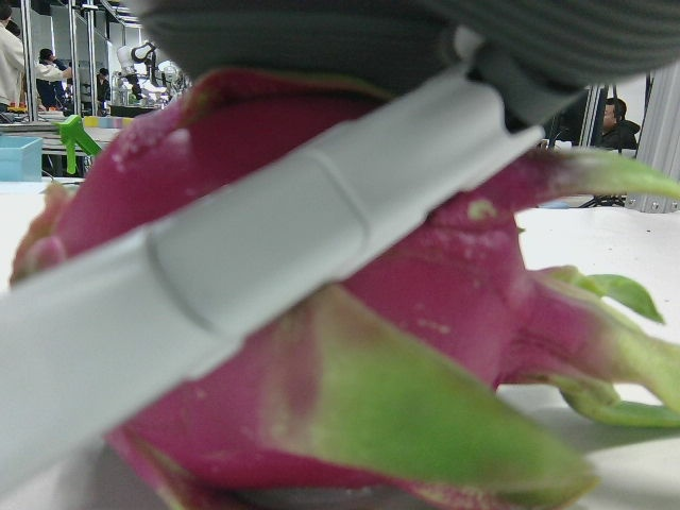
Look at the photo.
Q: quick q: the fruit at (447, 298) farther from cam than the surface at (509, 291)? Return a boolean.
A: False
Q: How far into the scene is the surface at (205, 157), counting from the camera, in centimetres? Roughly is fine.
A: About 10 cm.
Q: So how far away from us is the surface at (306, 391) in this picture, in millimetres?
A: About 102 mm.
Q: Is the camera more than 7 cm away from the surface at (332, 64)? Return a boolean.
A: True
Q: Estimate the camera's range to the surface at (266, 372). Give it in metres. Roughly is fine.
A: About 0.11 m.
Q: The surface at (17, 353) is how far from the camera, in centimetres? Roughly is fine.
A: About 6 cm.
